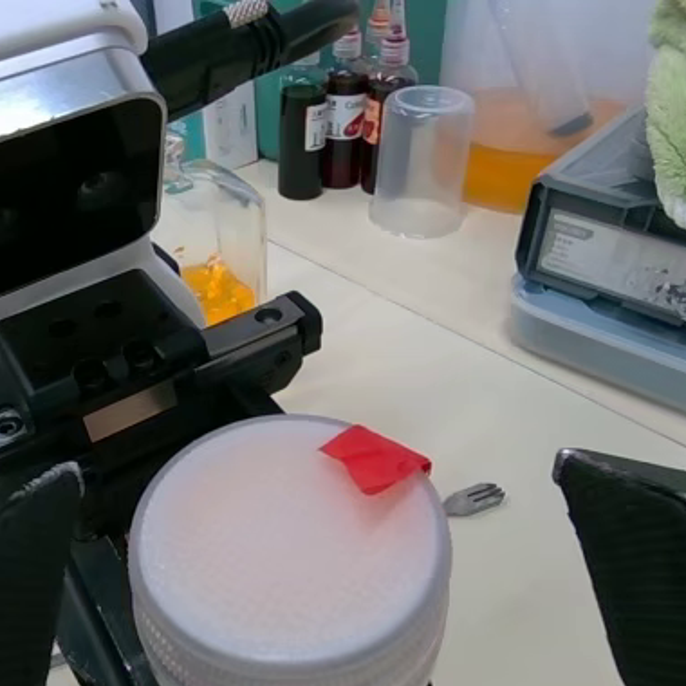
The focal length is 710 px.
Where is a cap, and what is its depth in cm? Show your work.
Location: (289, 591)
Edge pixels: (132, 584), (446, 584)
Size in pixels = 446 - 132 = 314 px
Physical size: about 3.8 cm
Distance from the camera = focal length * physical size / size in pixels = 710 * 3.8 / 314 = 8.6 cm
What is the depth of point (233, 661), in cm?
7.7
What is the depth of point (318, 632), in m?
0.078
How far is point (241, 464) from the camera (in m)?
0.098
